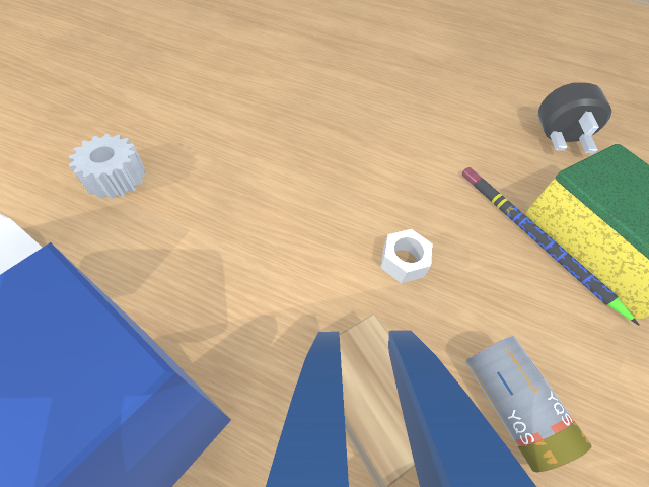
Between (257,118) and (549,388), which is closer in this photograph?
(549,388)

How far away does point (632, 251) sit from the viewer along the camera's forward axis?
189 millimetres

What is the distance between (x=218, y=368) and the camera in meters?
0.178

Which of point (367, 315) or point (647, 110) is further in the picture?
point (647, 110)

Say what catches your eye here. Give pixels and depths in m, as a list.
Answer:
- battery (527,406): 0.153 m
- sponge (603,221): 0.197 m
- pen (548,244): 0.221 m
- charger (574,115): 0.260 m
- gear (111,171): 0.216 m
- nut (412,247): 0.215 m

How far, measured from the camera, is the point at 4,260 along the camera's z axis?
0.175 metres

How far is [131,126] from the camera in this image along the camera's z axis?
0.267 m

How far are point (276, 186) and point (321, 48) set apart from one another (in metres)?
0.173

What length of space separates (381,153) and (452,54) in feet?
0.518

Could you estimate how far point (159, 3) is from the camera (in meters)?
0.365

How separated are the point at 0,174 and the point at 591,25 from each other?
549 mm

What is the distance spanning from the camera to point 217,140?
10.38 inches

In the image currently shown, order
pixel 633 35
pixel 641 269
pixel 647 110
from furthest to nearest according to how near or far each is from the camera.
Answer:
1. pixel 633 35
2. pixel 647 110
3. pixel 641 269

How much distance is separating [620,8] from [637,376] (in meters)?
0.441

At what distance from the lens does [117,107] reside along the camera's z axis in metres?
0.278

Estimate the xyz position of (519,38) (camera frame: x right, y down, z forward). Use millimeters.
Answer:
(196, -206, 366)

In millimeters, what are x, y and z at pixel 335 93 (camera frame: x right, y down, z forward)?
(9, -123, 301)

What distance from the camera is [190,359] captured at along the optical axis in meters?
0.179
